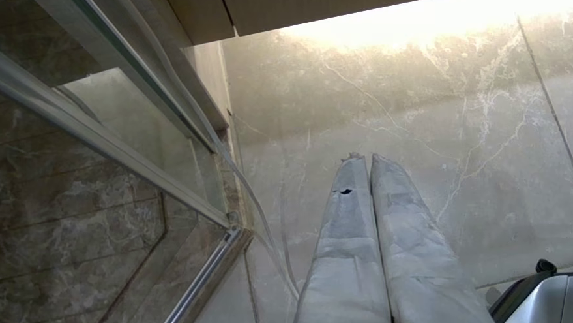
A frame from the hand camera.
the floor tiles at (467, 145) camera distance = 708 millimeters
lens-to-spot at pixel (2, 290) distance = 684 millimeters
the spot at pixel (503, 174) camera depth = 685 millimeters
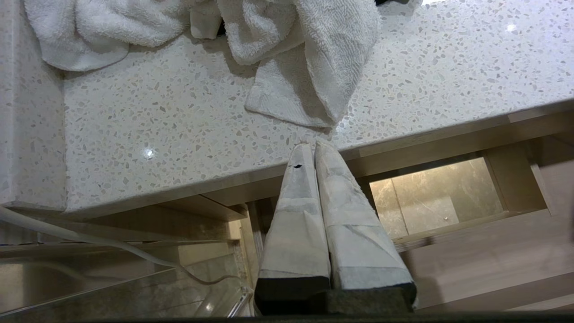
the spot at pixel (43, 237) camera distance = 191 millimeters
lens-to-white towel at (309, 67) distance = 182 millimeters
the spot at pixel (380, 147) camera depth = 216 millimeters
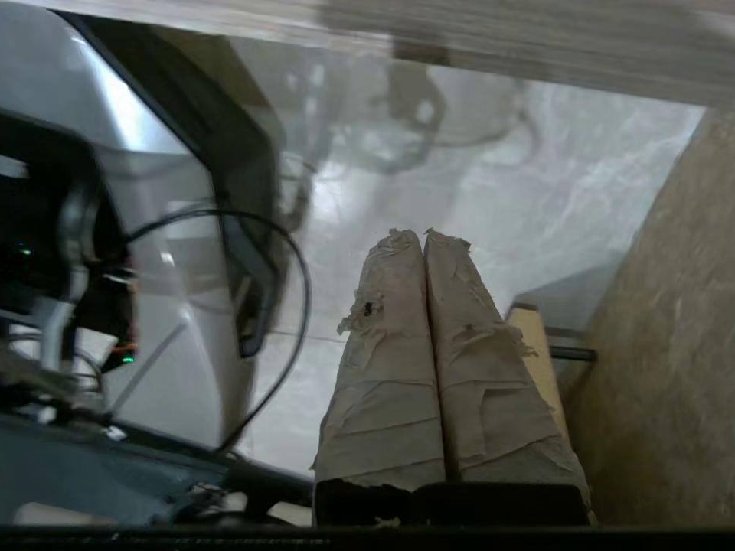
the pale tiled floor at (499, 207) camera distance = 649 millimeters
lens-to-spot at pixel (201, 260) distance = 482 millimeters
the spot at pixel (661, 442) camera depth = 569 millimeters
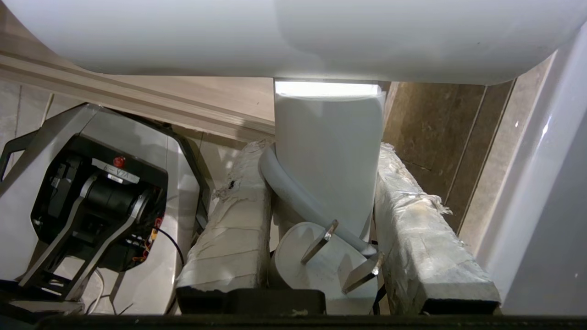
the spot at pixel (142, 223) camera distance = 863 millimeters
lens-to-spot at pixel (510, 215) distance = 494 millimeters
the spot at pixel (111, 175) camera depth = 776 millimeters
